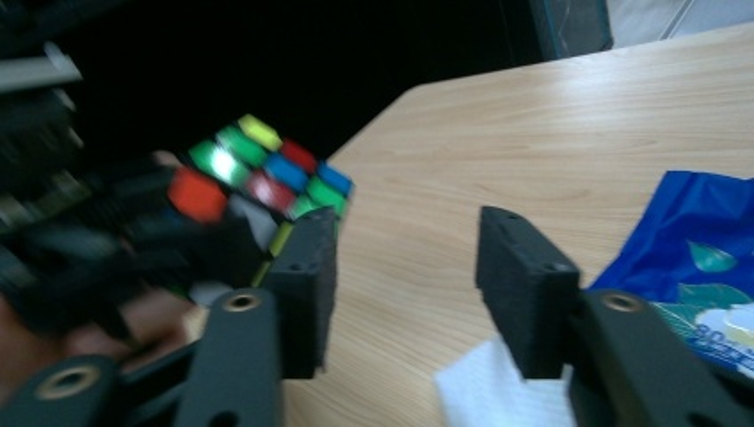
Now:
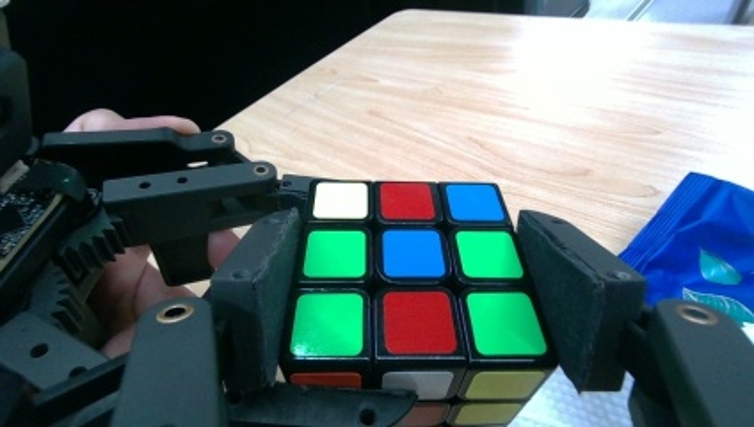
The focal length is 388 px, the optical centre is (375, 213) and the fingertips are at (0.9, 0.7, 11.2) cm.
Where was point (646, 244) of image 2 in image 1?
[634, 247]
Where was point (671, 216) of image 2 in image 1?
[656, 215]
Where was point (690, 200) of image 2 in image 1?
[671, 196]
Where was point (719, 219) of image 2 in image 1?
[699, 209]
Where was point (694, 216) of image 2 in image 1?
[674, 210]
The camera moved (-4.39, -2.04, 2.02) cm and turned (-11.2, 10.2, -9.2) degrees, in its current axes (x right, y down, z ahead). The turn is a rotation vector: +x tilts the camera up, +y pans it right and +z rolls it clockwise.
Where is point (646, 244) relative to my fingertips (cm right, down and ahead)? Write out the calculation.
Match in image 1: (634, 247)
Lens distortion: small
With the camera's turn undone = (634, 247) rotated by (11.2, -10.2, 9.2) degrees = (541, 203)
Parallax in x = 541 - 646 = -105 px
Pixels from centre = 541 - 375 = 166 px
Depth = (focal length * move right - pixels from centre * move ahead) / parallax = (388 * (-4.39) - 166 * 2.02) / (-105) = (-1703.32 - 335.32) / (-105) = -2038.64 / (-105) = 19.4 cm
Right of the camera ≈ 13.7 cm
Down from the camera ≈ 1.6 cm
Offset = (right, down, depth) - fingertips = (13.7, 1.6, 19.4) - (0.9, 0.7, 11.2) = (12.8, 0.9, 8.2) cm
Would closing now pinch that exact spot? no
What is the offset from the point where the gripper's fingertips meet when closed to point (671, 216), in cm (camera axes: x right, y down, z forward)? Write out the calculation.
Match in image 1: (656, 215)
Lens distortion: small
With the camera's turn undone = (656, 215) rotated by (11.2, -10.2, 9.2) degrees = (566, 178)
Parallax in x = 566 - 671 = -105 px
Pixels from centre = 566 - 375 = 191 px
Depth = (focal length * move right - pixels from centre * move ahead) / parallax = (388 * (-4.39) - 191 * 2.02) / (-105) = (-1703.32 - 385.82) / (-105) = -2089.14 / (-105) = 19.9 cm
Right of the camera = (x - centre x) * depth / focal length = (671 - 375) * 19.9 / 388 = 15.2 cm
Down from the camera = (y - centre y) * depth / focal length = (216 - 213) * 19.9 / 388 = 0.2 cm
Offset = (right, down, depth) - fingertips = (15.2, 0.2, 19.9) - (0.9, 0.7, 11.2) = (14.3, -0.5, 8.7) cm
Would closing now pinch that exact spot? no
